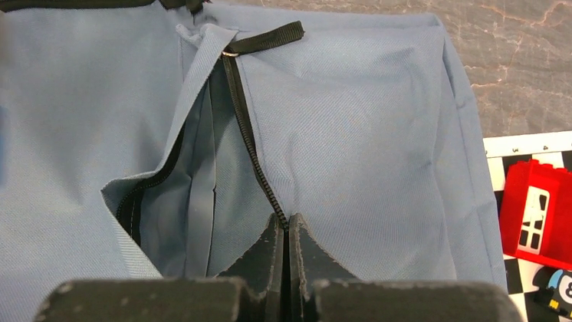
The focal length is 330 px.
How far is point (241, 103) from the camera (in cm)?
21.9
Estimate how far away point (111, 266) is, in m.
0.207
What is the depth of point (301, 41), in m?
0.245
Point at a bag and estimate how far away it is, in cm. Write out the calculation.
Pixel: (190, 123)
Edge pixels: (1, 180), (489, 180)
Apparent size = 489 - 1 = 488 px
Physical size ≈ 36.4 cm
Distance from the camera = focal length × physical size / apparent size = 330 × 36.4 / 488 = 24.6 cm
